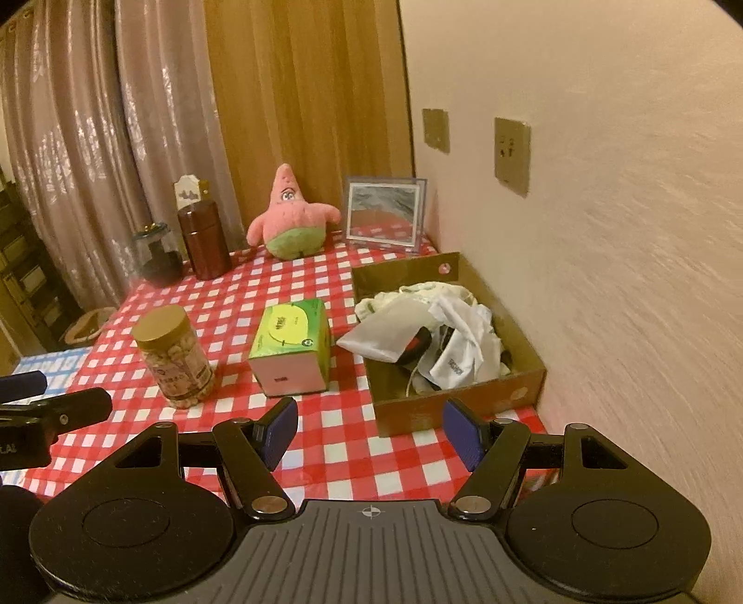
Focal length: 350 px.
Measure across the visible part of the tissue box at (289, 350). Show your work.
True size ≈ 13.9 cm
Edge pixels: (284, 303), (295, 395)
Apparent size = sqrt((295 - 284)^2 + (395 - 303)^2) = 93 px
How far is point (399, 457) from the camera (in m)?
0.381
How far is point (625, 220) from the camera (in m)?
0.204
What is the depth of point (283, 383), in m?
0.465
